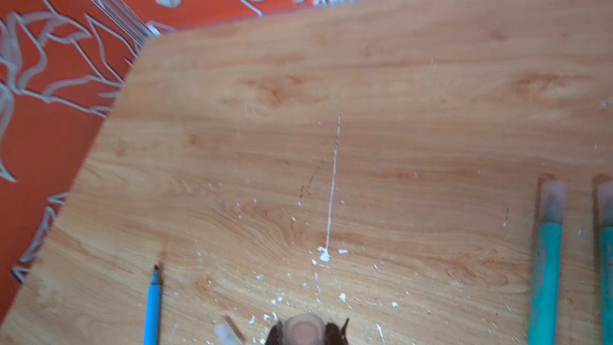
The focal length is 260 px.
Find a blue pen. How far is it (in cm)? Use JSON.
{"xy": [153, 291], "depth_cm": 35.4}
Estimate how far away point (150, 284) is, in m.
0.375
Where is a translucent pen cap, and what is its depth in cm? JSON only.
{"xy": [553, 188], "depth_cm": 22.8}
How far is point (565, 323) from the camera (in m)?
0.204
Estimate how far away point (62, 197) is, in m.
0.571
